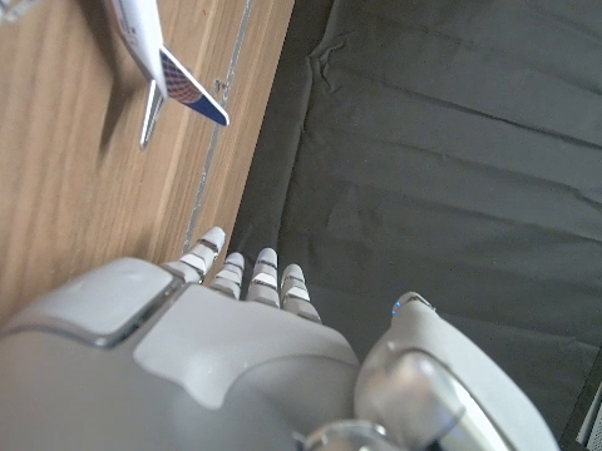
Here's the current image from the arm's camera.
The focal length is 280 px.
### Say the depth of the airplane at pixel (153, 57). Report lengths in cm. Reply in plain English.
The depth is 11.4 centimetres.

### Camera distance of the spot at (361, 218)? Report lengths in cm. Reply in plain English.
Estimated at 56.6 centimetres.

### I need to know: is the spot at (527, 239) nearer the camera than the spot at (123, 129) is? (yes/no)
No.

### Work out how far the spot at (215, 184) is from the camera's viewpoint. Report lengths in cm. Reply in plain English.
It's about 33.1 centimetres away.

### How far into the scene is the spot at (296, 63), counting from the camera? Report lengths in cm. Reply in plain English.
53.5 centimetres or so.

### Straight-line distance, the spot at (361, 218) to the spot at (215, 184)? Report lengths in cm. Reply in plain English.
That's roughly 32.6 centimetres.

